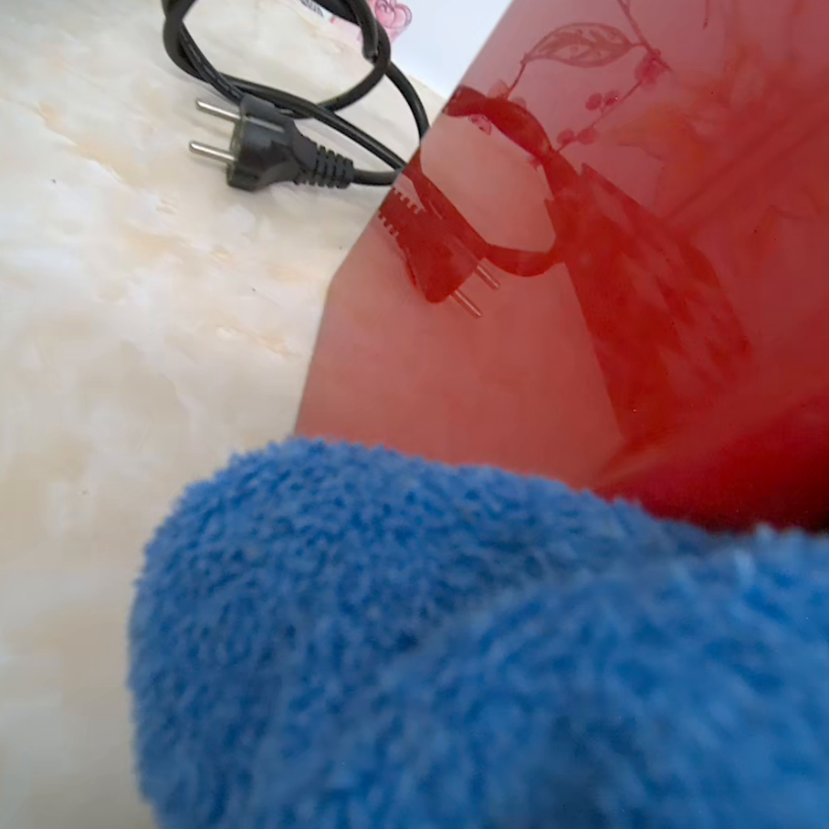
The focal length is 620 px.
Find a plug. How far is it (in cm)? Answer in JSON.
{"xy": [270, 152], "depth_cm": 27.2}
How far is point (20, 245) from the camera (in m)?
0.211
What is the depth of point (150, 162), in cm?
26.5
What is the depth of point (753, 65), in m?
0.088
